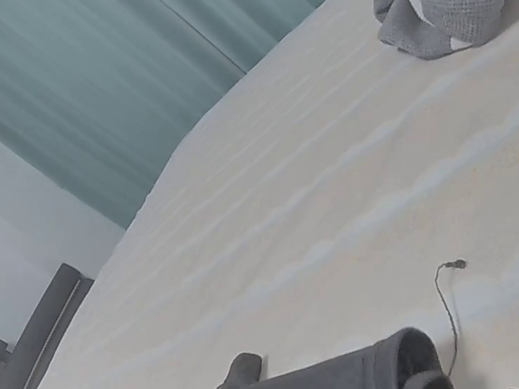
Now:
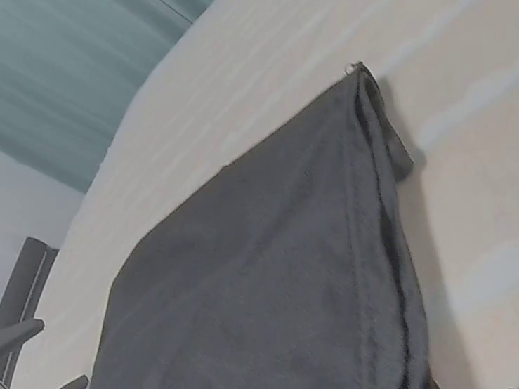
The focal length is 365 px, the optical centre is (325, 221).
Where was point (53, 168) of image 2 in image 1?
[95, 198]
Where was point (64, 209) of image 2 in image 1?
[102, 241]
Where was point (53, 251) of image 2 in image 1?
[86, 281]
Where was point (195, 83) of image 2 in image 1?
[234, 161]
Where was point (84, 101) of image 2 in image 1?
[132, 138]
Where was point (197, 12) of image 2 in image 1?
[251, 63]
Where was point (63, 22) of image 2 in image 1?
[116, 58]
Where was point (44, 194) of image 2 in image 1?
[84, 222]
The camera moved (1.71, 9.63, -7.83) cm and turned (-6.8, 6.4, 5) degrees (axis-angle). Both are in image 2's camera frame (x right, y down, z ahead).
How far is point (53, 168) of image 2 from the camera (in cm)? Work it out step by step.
Same point in image 1: (95, 198)
Lens distortion: too large to triangulate
Estimated depth ≈ 210.2 cm
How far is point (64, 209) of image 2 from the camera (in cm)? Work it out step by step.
Same point in image 1: (102, 241)
Lens distortion: too large to triangulate
Estimated depth ≈ 222.3 cm
